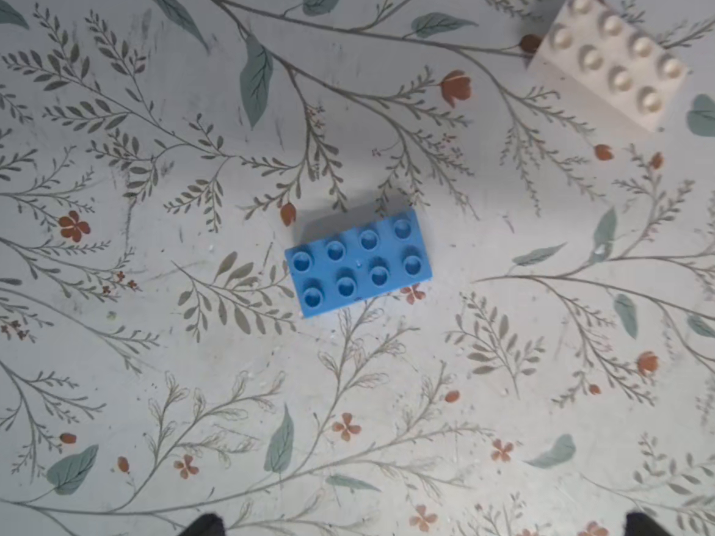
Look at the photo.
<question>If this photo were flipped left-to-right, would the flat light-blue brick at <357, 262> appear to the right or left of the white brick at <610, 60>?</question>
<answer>right</answer>
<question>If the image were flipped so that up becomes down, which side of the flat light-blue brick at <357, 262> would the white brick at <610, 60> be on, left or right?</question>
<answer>right</answer>
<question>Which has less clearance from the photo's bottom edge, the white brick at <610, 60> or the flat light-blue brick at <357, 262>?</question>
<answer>the flat light-blue brick</answer>
